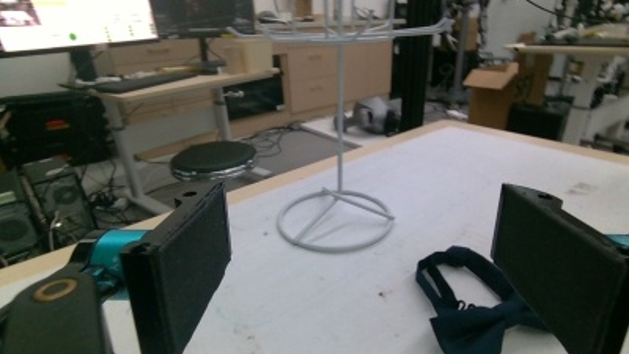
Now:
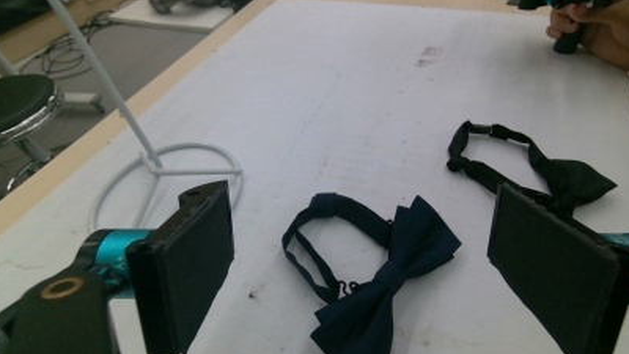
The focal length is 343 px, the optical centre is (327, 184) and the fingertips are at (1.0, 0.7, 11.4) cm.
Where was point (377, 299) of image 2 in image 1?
[491, 321]
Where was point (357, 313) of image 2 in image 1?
[471, 322]
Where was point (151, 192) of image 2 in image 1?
[324, 212]
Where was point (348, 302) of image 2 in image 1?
[465, 311]
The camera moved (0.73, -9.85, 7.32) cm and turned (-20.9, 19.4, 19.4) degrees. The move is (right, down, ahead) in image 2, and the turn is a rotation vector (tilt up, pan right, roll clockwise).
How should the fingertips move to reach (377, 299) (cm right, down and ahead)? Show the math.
Match in image 1: (491, 321)
Lens distortion: small
Without the rotation = (491, 321) rotated by (20.9, -19.4, -19.4) degrees = (371, 149)
Disparity in y = 149 - 299 = -150 px
Pixels from centre = 149 - 184 = -35 px
Depth = (focal length × move down - pixels from centre × move ahead) / disparity = (343 × (-9.85) - (-35) × 7.32) / (-150) = (-3378.55 - (-256.2)) / (-150) = -3122.35 / (-150) = 20.8 cm
Right of the camera = (x - centre x) × depth / focal length = (377 - 327) × 20.8 / 343 = 3.0 cm
Down from the camera = (y - centre y) × depth / focal length = (299 - 184) × 20.8 / 343 = 7.0 cm
Offset = (right, down, depth) - fingertips = (3.0, 7.0, 20.8) - (1.0, 0.7, 11.4) = (2.0, 6.3, 9.4) cm
Would the fingertips close on that exact spot? no
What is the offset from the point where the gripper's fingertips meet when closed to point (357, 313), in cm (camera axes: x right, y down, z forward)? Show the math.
Match in image 1: (471, 322)
Lens distortion: small
Without the rotation = (471, 322) rotated by (20.9, -19.4, -19.4) degrees = (356, 156)
Disparity in y = 156 - 313 = -157 px
Pixels from centre = 156 - 184 = -28 px
Depth = (focal length × move down - pixels from centre × move ahead) / disparity = (343 × (-9.85) - (-28) × 7.32) / (-157) = (-3378.55 - (-204.96)) / (-157) = -3173.59 / (-157) = 20.2 cm
Right of the camera = (x - centre x) × depth / focal length = (357 - 327) × 20.2 / 343 = 1.8 cm
Down from the camera = (y - centre y) × depth / focal length = (313 - 184) × 20.2 / 343 = 7.6 cm
Offset = (right, down, depth) - fingertips = (1.8, 7.6, 20.2) - (1.0, 0.7, 11.4) = (0.8, 6.9, 8.8) cm
Would the fingertips close on that exact spot? no
